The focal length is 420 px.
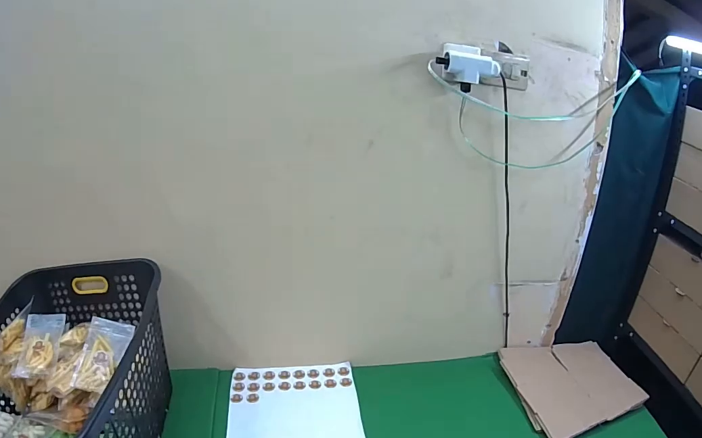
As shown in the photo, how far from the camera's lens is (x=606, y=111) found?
897mm

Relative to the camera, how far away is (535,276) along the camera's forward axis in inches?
41.55

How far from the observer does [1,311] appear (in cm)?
67.2

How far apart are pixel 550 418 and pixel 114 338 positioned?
105.2cm

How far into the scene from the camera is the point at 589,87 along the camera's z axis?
0.86 metres

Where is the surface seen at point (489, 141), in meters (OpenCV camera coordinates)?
(0.302, -0.178, 0.868)

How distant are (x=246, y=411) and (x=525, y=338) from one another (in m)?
0.84

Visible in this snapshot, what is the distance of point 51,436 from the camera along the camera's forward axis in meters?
0.57

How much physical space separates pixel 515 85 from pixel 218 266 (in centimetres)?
76.2

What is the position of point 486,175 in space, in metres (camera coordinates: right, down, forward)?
(0.305, -0.106, 0.904)

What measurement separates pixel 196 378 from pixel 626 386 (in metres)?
1.25

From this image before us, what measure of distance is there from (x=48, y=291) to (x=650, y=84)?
1623 mm

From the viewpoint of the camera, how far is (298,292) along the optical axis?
96.4 cm

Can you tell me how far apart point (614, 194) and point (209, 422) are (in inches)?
47.16

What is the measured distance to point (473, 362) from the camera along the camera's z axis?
3.669 ft

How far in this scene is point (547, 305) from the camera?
1.11m

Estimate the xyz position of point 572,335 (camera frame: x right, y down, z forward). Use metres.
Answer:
(0.725, 0.344, 1.166)

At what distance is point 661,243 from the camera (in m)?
0.98
